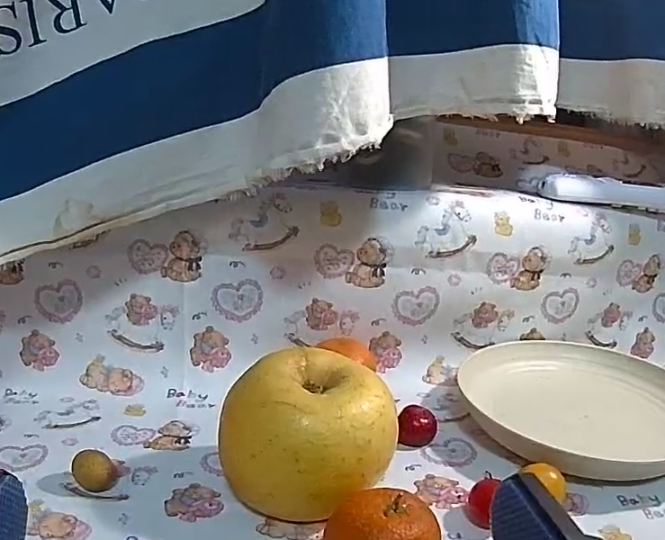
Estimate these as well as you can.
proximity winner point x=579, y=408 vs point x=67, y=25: Point x=67, y=25.
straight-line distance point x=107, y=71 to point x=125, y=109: 30 millimetres.
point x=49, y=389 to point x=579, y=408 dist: 398 millimetres.
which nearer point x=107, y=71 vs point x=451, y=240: Point x=107, y=71.
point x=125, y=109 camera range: 313 millimetres.
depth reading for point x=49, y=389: 375 millimetres.
